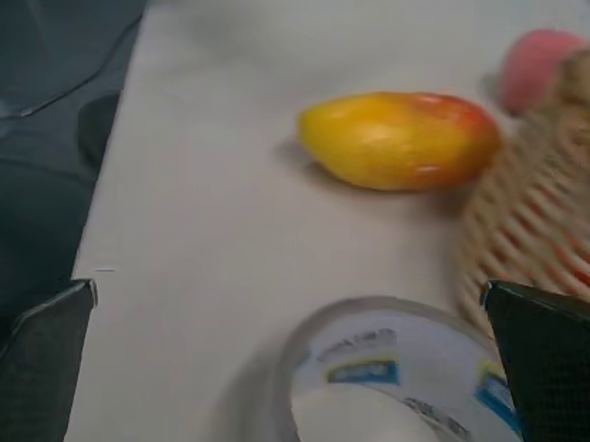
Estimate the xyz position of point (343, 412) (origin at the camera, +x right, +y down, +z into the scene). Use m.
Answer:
(0.018, 0.072, 0.210)

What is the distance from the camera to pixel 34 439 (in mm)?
70

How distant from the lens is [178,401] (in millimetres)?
199

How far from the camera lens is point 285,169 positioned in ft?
1.022

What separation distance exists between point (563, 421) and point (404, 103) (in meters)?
0.232

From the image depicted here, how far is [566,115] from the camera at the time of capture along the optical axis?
210 millimetres

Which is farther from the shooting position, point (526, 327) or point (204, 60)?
point (204, 60)

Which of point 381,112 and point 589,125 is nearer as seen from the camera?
point 589,125

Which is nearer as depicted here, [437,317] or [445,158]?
[437,317]

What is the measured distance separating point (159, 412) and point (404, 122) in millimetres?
182

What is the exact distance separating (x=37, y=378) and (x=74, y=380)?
0.057ft

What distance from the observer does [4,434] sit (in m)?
0.061

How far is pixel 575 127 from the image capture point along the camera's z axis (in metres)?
0.204

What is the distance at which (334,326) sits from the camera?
0.192 meters

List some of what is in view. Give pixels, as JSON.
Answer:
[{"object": "small pink-red peach", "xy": [543, 67]}]

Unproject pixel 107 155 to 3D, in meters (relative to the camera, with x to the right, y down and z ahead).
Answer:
(-0.099, -0.035, 0.292)

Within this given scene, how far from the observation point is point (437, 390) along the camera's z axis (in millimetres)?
210

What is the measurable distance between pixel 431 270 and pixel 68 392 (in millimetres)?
220
